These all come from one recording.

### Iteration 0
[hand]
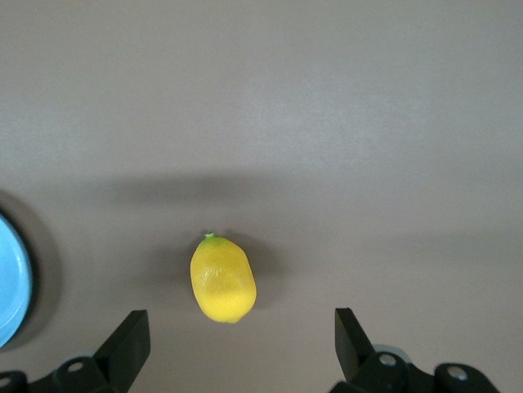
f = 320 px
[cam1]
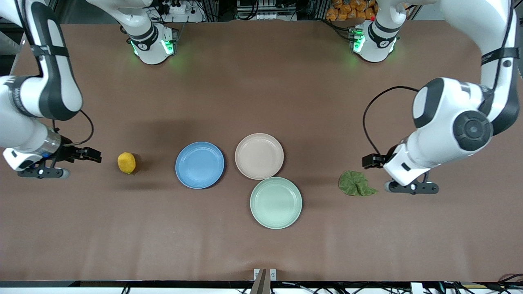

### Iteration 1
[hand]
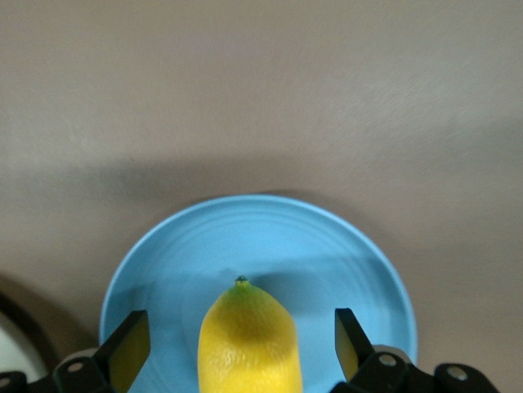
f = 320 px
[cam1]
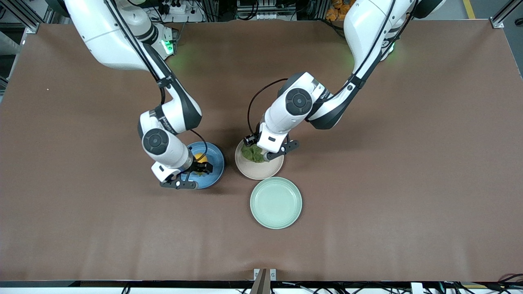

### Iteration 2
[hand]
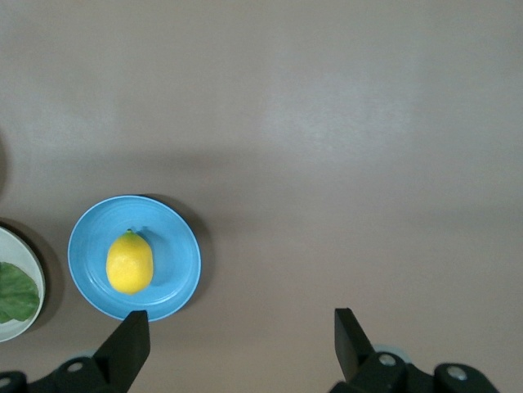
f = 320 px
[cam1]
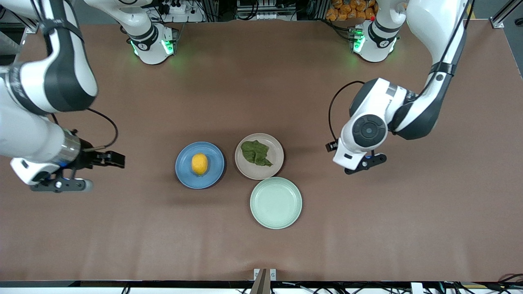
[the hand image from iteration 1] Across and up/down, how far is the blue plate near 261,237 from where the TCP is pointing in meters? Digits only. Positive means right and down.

[0.010, -0.030]

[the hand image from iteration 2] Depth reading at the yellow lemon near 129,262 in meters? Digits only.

0.431

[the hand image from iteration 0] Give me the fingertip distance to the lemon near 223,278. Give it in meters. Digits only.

0.137

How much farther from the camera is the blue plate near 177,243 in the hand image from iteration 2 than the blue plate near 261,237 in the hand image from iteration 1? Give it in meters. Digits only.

0.279

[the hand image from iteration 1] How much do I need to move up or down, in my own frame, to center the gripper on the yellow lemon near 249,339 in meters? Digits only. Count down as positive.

0.011

